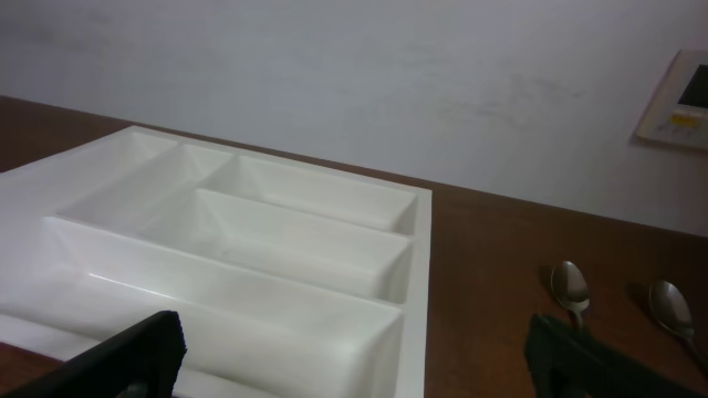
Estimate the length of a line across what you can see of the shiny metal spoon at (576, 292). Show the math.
Real size ≈ 3.5 cm
Opposite edges: (560, 303), (586, 286)
Size in the image = √((586 − 560)² + (303 − 286)²) = 31 px
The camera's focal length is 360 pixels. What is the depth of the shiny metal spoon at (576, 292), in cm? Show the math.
Distance from the camera = focal length × real size / size in the image = 360 × 3.5 / 31 = 40.6 cm
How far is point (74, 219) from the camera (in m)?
0.32
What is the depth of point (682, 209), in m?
0.56
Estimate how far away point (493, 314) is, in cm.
35.9
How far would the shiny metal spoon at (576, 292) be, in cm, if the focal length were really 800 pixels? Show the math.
Distance from the camera = focal length × real size / size in the image = 800 × 3.5 / 31 = 90.3 cm
